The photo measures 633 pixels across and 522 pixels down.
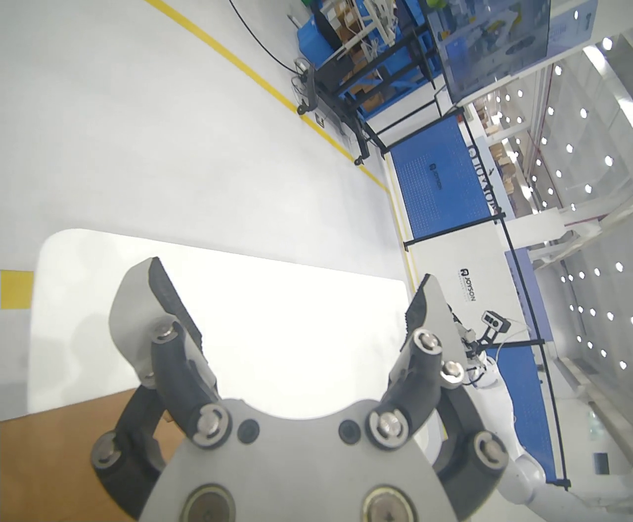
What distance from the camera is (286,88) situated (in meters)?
1.86

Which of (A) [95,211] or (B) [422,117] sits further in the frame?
(B) [422,117]

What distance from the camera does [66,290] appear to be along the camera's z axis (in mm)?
192

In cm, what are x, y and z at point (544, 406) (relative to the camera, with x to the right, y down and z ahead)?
(245.9, 143.6, 217.5)

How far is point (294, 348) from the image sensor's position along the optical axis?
394 millimetres

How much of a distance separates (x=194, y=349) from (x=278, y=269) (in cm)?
32.5

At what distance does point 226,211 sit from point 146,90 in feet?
1.96

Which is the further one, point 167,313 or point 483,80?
point 483,80

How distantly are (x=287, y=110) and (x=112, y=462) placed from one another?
212.0 centimetres

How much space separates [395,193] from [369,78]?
5.159 ft

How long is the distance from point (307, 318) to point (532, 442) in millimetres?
3401

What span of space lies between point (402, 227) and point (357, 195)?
1.29m

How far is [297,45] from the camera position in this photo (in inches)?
89.64

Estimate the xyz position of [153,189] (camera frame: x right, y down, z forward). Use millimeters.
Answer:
(-565, -289, 876)

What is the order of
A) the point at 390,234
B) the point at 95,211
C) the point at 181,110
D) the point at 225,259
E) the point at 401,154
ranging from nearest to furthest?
the point at 225,259, the point at 95,211, the point at 181,110, the point at 390,234, the point at 401,154

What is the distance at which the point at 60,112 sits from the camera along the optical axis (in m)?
0.69

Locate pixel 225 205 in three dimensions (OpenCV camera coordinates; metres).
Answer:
(-0.366, -0.284, 1.120)

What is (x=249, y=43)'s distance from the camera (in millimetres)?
1635

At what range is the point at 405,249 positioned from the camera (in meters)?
3.30

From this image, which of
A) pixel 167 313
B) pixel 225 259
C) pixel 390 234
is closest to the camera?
pixel 167 313

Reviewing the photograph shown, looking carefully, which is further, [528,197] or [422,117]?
[528,197]

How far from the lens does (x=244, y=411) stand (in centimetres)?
6.1

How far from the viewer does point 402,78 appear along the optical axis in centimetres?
247.5
